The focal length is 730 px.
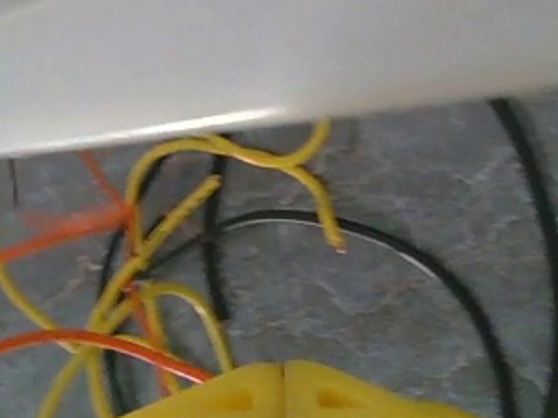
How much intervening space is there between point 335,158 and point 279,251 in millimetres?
31

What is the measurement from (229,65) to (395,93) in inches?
0.62

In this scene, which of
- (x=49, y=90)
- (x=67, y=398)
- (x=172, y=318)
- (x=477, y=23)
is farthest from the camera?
(x=67, y=398)

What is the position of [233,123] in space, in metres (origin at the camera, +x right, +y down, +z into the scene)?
(-0.004, -0.008, 0.064)

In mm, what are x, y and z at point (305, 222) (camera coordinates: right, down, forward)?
(7, 3, 191)

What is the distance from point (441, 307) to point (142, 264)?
0.10m

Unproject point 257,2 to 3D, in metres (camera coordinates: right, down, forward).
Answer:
(-0.002, -0.018, 0.061)

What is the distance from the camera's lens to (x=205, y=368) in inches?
8.64

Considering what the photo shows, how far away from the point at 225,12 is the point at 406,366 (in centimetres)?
13.5

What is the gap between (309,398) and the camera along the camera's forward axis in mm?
82

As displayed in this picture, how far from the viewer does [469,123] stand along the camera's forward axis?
0.533 feet

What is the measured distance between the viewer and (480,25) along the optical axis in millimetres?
50

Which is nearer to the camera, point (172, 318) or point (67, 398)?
point (172, 318)

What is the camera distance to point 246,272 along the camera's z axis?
20.7cm

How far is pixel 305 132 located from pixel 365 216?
2.7cm

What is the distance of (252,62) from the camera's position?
6.1 cm

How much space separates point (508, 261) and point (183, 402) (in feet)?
0.33

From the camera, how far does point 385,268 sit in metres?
0.18

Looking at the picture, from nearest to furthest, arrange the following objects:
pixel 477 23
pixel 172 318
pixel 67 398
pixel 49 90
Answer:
pixel 477 23 → pixel 49 90 → pixel 172 318 → pixel 67 398

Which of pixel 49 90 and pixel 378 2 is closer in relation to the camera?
pixel 378 2

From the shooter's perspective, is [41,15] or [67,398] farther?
[67,398]

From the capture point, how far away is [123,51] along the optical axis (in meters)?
0.07

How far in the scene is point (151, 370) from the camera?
0.24 metres
